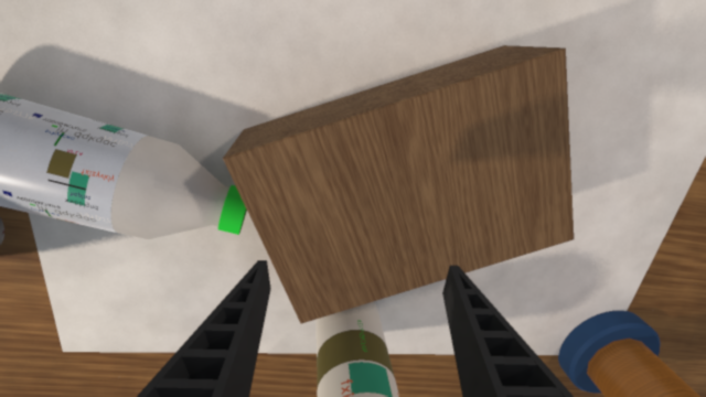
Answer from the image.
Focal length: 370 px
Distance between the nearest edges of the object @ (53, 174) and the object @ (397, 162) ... 0.4 centimetres
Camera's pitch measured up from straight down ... 24 degrees
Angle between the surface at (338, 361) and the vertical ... 0 degrees
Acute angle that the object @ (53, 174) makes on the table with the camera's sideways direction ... 20 degrees
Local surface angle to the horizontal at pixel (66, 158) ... 35 degrees
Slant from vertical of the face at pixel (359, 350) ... 0 degrees
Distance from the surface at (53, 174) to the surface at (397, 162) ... 17.7 centimetres
